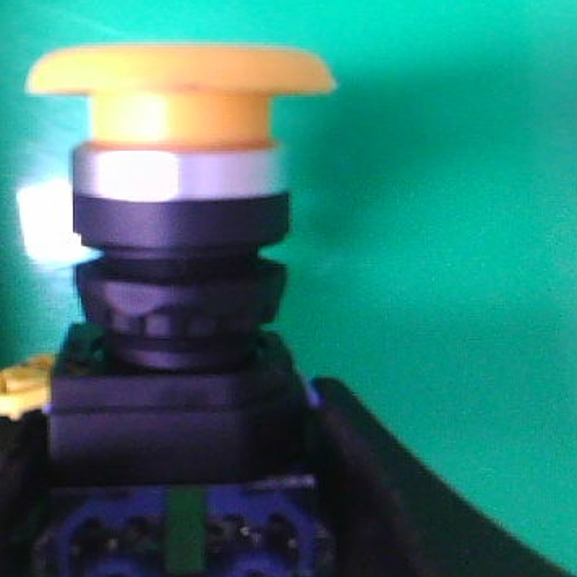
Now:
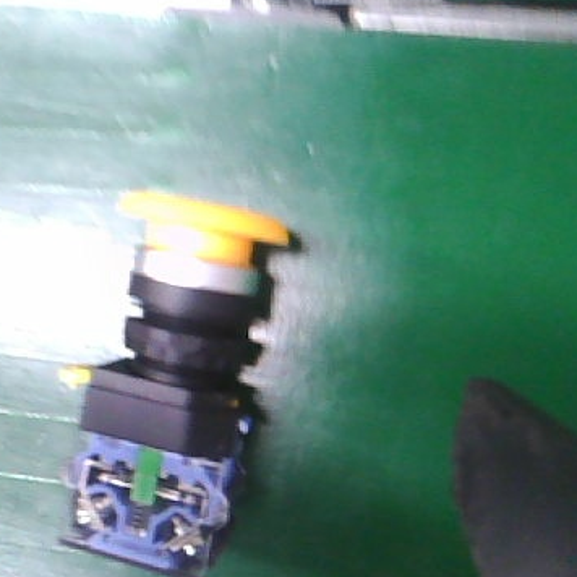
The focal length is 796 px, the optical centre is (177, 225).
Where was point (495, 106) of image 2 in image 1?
out of view
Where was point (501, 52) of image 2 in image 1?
out of view
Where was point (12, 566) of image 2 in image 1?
out of view
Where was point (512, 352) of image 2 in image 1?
out of view
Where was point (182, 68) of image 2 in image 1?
out of view
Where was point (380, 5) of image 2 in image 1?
out of view
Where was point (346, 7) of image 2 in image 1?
out of view
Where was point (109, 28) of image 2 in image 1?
out of view
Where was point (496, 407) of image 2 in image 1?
on the gripper
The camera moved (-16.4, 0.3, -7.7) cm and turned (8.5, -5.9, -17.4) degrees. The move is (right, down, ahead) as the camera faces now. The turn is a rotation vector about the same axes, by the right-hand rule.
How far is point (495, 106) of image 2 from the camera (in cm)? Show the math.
Match in image 1: out of view, so can't triangulate
Depth ≈ 20.0 cm
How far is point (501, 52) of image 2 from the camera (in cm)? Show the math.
Match in image 1: out of view, so can't triangulate
Depth ≈ 20.1 cm
